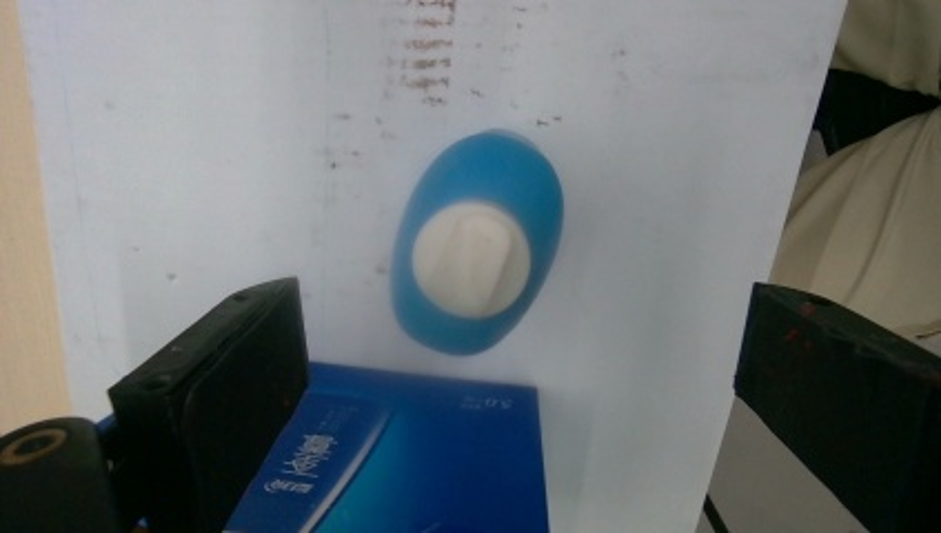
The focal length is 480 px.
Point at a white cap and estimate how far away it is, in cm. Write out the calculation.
Position in the image: (471, 247)
Edges: (413, 259), (529, 259)
Apparent span = 529 - 413 = 116 px
Real span ≈ 3.2 cm
Distance = focal length * real span / apparent span = 480 * 3.2 / 116 = 13.2 cm
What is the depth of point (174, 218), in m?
0.334
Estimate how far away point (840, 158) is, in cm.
46.2
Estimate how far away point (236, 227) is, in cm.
33.4
